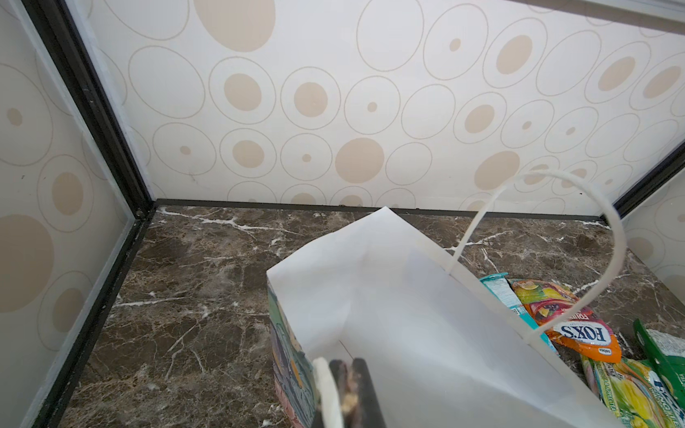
<question>Is the spot at pixel x=345, y=114 nearer than 110 cm to the camera or not? True or false?</question>
<answer>true</answer>
<question>How far into the scene is the spot at pixel x=32, y=358, counting from the camera? (Unit: cm) Number only.</question>
<answer>34.7</answer>
<question>Who is nearer to the camera, the spot at pixel x=250, y=187 or the spot at pixel x=410, y=253?</question>
<answer>spot at pixel x=410, y=253</answer>
<question>Looking at this photo, what's the depth of the spot at pixel x=601, y=45? (Unit: cm) Number only.</question>
<answer>46.8</answer>
<question>Given the spot at pixel x=261, y=144 and the spot at pixel x=254, y=393, return the one closer to the camera.</question>
<answer>spot at pixel x=254, y=393</answer>
